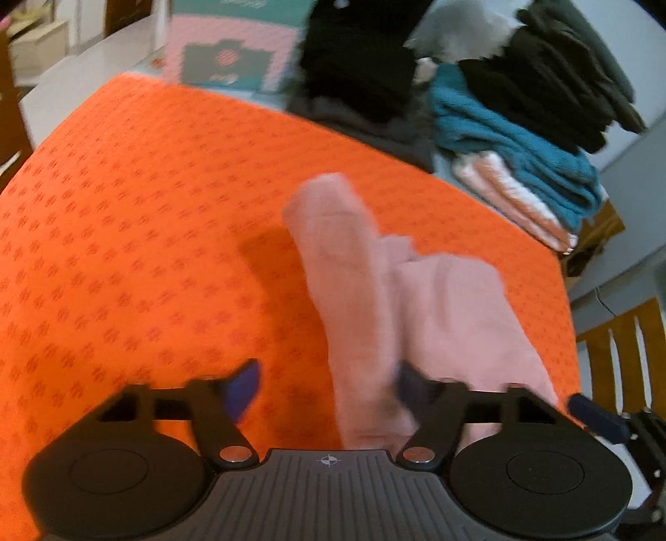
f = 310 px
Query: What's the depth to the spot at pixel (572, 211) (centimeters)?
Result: 40.3 cm.
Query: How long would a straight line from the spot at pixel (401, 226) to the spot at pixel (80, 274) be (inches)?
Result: 12.4 in.
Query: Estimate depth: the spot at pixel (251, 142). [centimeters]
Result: 30.4 cm.
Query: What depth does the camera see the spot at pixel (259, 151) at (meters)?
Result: 0.303 m.
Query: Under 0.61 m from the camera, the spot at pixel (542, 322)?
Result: Yes.
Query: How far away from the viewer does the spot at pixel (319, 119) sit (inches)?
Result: 13.8 in.
